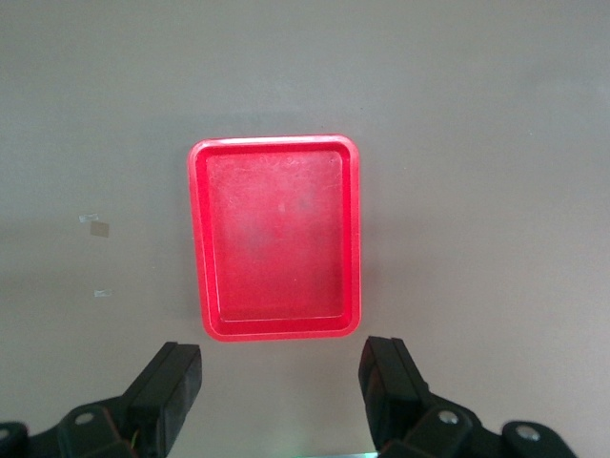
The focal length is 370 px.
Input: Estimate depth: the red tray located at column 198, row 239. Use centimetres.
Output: The camera is 59.0 centimetres from the red tray located at column 198, row 239.
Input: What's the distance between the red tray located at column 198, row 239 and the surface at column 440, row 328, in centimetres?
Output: Just about 44.7 centimetres.
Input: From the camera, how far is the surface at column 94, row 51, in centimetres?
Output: About 56.3 centimetres from the camera.
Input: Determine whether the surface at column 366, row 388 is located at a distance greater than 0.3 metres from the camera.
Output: Nope.
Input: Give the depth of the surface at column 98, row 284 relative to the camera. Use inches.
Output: About 24.8 inches from the camera.
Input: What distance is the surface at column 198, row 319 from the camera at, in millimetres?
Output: 645 millimetres from the camera.
